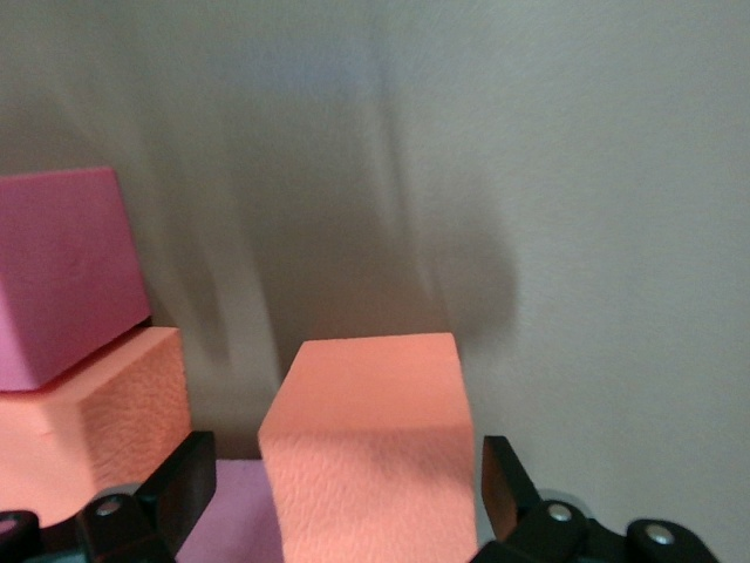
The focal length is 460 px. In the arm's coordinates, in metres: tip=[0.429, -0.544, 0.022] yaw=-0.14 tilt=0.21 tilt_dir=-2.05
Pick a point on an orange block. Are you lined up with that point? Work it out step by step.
Orange block: pixel (368, 452)
Spot straight below the gripper: (350, 458)
Error right in the image ≈ 0.011 m
Error up in the image ≈ 0.030 m
Image right, in the arm's axes = (cos(yaw), sin(yaw)) = (cos(-0.14), sin(-0.14)) = (0.990, -0.140)
Image up, in the arm's axes = (-sin(yaw), cos(yaw)) = (0.140, 0.990)
Move = error right × image right + error up × image up = 0.011 × (0.990, -0.140) + 0.030 × (0.140, 0.990) = (0.015, 0.028) m
Goal = tip + move = (0.429, -0.544) + (0.015, 0.028) = (0.444, -0.516) m
Distance to move = √(0.015² + 0.028²) = 0.032 m
Lined up (within 0.02 m)? 0.032 ≥ 0.02, so no
